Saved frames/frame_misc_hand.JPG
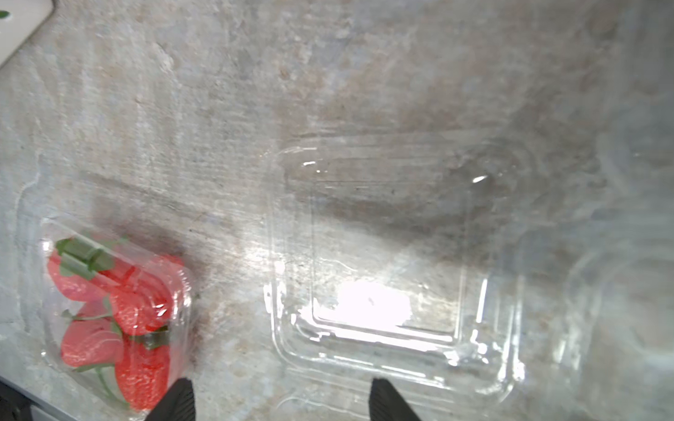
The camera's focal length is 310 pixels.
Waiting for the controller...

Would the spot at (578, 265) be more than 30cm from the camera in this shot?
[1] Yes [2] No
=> 2
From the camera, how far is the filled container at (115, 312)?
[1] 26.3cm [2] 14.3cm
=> 2
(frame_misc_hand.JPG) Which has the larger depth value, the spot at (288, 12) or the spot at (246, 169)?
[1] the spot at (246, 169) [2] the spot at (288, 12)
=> 1
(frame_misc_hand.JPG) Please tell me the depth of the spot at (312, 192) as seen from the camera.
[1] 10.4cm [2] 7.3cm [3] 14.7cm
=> 3
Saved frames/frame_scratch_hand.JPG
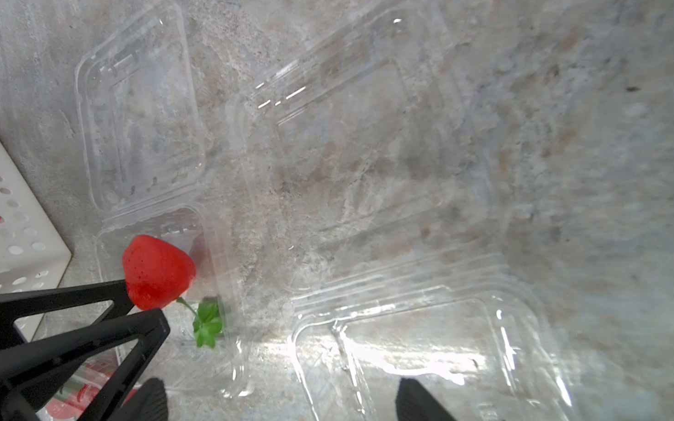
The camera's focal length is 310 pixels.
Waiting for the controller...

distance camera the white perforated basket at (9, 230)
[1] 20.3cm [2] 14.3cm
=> 1
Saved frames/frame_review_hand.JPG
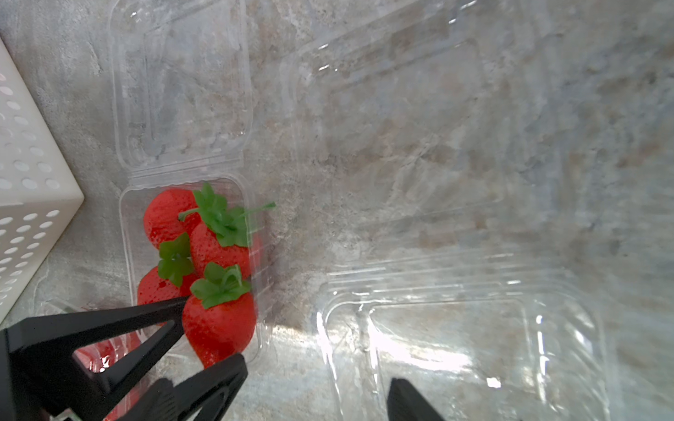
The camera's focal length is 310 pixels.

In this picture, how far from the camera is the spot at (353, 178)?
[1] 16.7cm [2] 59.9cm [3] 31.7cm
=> 1
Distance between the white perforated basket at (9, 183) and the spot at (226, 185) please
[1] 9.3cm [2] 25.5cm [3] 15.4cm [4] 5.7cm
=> 3
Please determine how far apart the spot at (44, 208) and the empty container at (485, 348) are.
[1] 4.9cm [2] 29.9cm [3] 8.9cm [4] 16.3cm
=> 2
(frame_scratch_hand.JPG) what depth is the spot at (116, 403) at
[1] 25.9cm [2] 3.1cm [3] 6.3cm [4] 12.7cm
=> 4
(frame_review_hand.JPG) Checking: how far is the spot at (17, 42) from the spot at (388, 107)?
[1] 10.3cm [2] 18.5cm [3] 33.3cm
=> 3
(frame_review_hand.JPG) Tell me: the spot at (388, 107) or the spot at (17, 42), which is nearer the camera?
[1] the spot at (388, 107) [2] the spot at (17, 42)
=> 1
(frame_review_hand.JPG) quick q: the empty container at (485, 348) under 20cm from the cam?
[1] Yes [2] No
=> 1
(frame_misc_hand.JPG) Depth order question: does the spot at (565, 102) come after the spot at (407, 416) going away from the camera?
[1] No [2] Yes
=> 2
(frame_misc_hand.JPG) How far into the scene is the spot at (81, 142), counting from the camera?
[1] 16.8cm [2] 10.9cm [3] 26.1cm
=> 1
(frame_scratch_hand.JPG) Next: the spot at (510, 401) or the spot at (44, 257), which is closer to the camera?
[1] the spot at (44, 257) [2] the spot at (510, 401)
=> 2
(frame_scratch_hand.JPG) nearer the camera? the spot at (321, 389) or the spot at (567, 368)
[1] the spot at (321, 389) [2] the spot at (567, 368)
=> 2
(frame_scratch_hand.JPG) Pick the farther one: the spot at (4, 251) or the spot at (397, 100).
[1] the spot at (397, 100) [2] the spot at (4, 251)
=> 2
